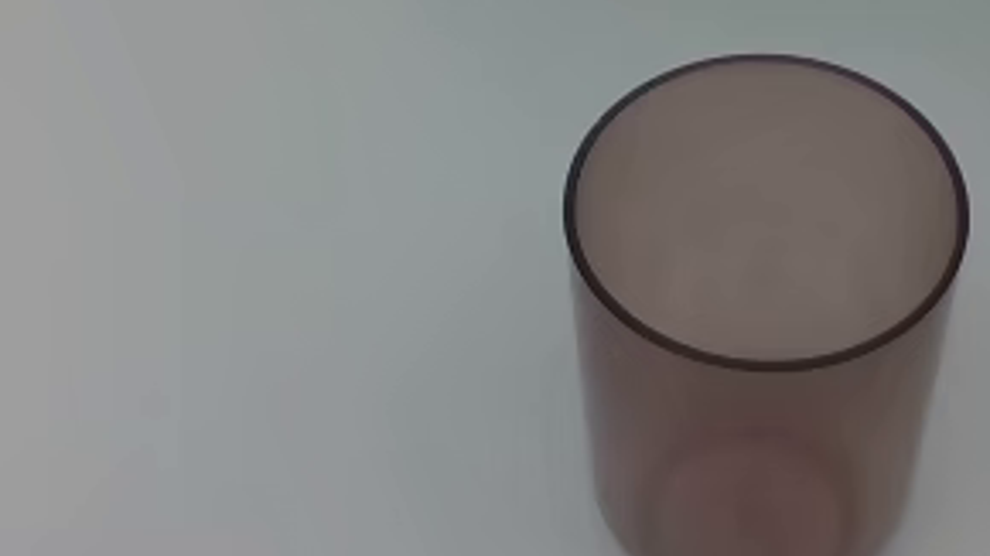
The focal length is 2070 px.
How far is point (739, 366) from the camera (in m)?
0.332
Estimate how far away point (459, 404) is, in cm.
44.2
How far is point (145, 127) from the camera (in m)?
0.490
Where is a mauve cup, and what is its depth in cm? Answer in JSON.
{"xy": [766, 213], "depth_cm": 39.9}
